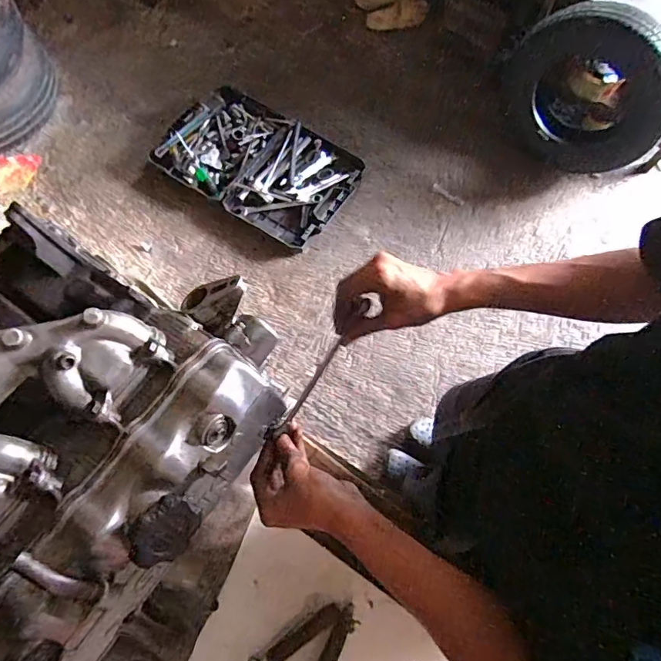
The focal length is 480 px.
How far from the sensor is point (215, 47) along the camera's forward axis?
1762 millimetres

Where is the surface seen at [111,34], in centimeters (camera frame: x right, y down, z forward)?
(-78.2, -106.4, 170.4)

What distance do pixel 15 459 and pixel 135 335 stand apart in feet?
0.468

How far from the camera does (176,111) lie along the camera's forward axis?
1.740m

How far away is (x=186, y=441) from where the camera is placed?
17.78 inches

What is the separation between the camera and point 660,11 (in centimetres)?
120.8

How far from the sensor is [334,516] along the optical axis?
468 millimetres

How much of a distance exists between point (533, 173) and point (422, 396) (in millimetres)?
899

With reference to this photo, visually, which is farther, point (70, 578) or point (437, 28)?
point (437, 28)

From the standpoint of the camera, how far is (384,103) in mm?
1762

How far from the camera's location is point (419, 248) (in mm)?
1590

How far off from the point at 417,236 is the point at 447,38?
0.749 meters

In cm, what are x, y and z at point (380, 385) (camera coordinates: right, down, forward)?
(14.9, 16.0, 140.5)

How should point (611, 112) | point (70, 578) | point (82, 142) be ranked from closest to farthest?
point (70, 578) < point (611, 112) < point (82, 142)

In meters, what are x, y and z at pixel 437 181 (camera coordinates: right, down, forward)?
(0.376, -0.521, 1.621)

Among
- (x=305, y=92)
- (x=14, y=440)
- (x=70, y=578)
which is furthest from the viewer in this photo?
(x=305, y=92)

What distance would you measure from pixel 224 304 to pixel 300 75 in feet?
5.221

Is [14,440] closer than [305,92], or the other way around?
[14,440]

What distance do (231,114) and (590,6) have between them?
1138mm

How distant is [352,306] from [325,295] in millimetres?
1018

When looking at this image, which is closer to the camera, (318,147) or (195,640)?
(195,640)

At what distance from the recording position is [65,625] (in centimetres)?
40.8

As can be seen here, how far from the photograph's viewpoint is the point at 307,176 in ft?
5.138
